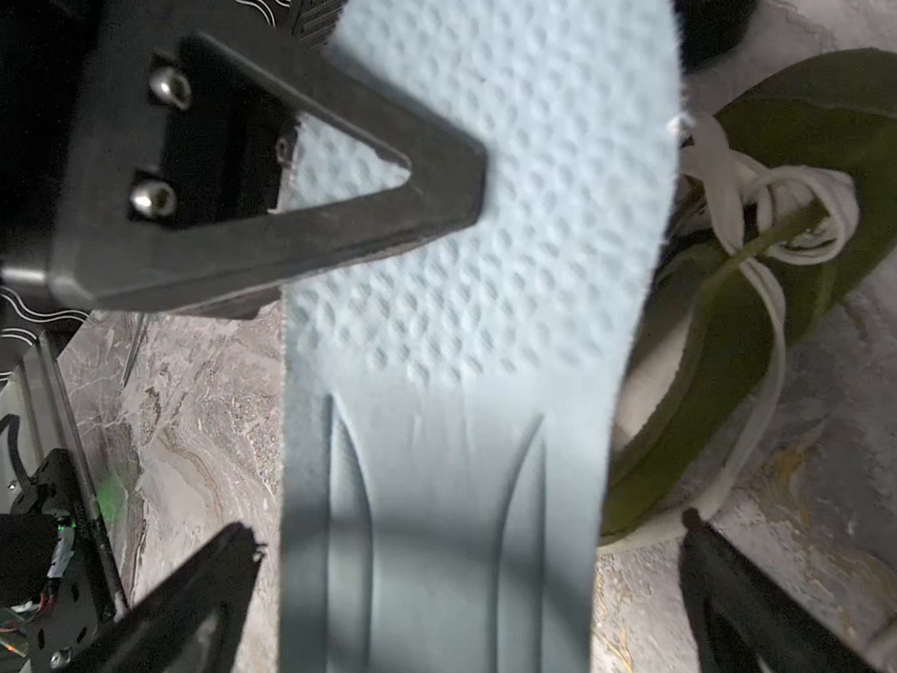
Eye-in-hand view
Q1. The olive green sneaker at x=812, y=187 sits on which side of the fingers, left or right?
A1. right

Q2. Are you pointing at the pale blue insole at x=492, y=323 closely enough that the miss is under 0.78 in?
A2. no

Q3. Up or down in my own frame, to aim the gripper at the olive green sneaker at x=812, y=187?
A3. up

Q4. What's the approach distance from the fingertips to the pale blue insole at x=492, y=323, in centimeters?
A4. 1.3

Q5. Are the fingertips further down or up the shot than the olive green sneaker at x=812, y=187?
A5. down

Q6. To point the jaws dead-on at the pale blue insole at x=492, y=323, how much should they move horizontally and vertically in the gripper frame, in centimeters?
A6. right by 0.4, up by 4.5

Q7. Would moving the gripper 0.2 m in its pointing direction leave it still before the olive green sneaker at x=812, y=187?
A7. no

